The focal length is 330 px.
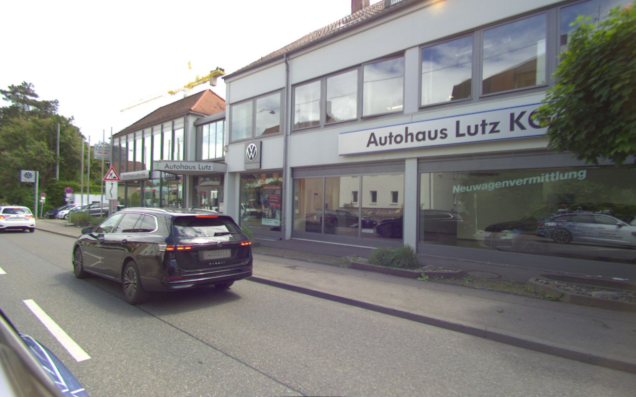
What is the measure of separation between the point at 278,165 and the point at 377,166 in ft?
16.5

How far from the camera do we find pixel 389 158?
10.6 m

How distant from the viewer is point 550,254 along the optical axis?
7.69 metres

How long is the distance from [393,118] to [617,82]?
18.3 ft

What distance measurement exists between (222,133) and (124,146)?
50.2 ft

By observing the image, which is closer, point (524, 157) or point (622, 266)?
point (622, 266)

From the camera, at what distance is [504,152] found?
8.36m

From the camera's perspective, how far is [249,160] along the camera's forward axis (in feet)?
48.6

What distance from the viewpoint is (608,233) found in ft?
45.7

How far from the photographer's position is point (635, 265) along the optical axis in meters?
6.80

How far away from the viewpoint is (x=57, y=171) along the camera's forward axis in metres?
43.5

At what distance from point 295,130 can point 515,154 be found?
7.63 metres

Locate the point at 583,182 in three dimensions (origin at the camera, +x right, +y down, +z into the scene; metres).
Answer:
(9.79, -0.52, 11.95)

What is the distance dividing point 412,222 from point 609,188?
7.52 meters

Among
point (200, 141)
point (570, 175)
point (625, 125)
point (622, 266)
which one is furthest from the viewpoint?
point (200, 141)

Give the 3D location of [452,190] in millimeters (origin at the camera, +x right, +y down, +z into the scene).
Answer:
(7326, -340, 17361)

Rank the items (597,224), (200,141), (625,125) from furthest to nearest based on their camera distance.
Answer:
(200,141)
(597,224)
(625,125)

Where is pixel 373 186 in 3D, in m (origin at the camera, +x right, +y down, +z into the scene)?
(3.34, -0.61, 18.27)

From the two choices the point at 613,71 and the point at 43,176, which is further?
the point at 43,176

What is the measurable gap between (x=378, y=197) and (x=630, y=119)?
1428 centimetres

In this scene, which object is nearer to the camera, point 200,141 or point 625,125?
point 625,125

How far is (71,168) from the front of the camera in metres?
45.6

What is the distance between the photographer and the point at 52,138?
149 ft
